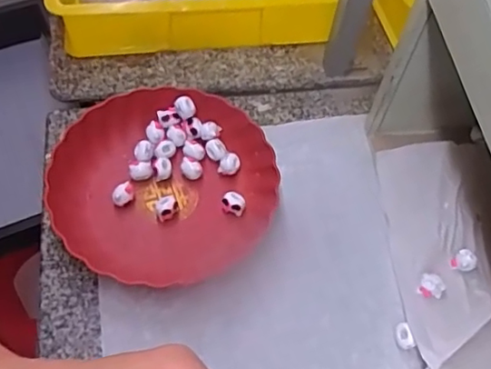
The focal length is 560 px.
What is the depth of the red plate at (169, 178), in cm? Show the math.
Edges: (43, 185), (280, 185)
Actual span ≈ 26.4 cm
Span in the image = 280 − 43 = 237 px
Depth = focal length × actual span ÷ span in the image = 560 × 26.4 ÷ 237 = 62.4 cm
